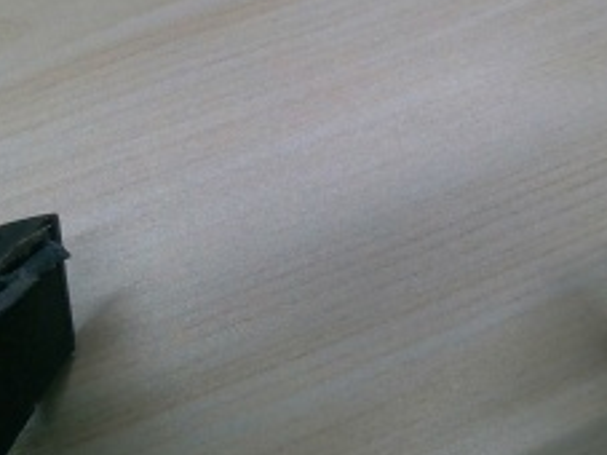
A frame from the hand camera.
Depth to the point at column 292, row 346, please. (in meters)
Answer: 0.100 m
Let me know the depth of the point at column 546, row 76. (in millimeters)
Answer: 126 mm
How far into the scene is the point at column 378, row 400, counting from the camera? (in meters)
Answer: 0.096 m
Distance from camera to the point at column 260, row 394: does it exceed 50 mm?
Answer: yes
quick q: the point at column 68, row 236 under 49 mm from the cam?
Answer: no
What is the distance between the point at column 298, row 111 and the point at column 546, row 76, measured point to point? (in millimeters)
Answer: 55 mm
